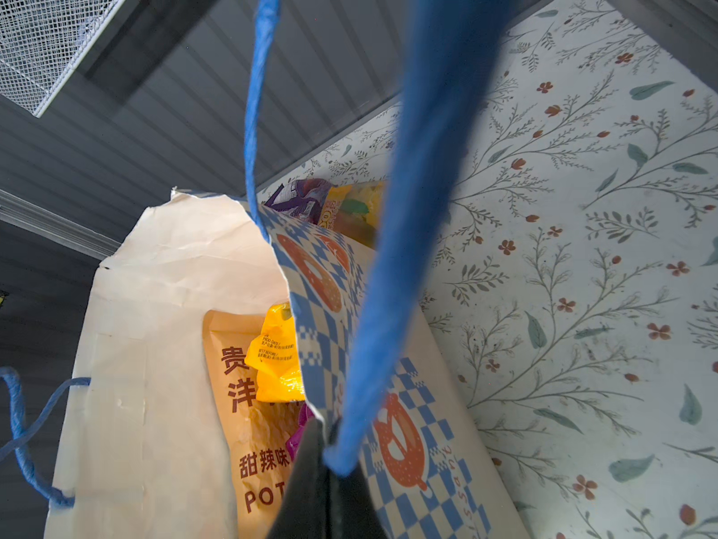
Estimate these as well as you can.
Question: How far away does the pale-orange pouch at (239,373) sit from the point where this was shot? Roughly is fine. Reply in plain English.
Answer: Looks like 0.28 m.

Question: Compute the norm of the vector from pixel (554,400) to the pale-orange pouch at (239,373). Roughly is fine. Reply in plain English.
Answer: Just about 0.29 m.

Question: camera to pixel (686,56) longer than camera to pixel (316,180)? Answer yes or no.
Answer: No

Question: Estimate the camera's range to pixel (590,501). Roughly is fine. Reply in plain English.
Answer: 0.26 m, roughly.

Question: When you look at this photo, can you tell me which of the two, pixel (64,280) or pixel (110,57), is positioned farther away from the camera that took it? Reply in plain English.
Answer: Pixel (64,280).

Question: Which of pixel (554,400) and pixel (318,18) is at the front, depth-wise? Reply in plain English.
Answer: Pixel (554,400) is the nearer one.

